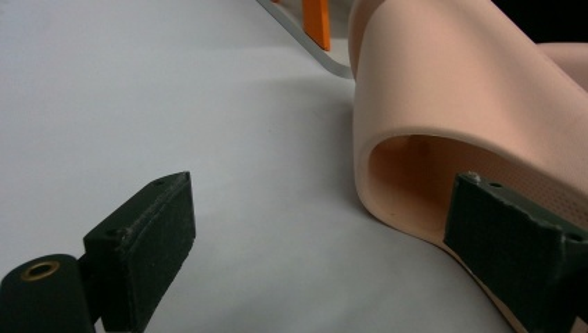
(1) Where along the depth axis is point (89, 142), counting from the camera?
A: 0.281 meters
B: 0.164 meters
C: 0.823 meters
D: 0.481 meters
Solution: B
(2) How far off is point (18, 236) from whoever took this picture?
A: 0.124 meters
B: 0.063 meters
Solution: A
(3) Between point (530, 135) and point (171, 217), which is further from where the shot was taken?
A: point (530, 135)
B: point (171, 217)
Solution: A
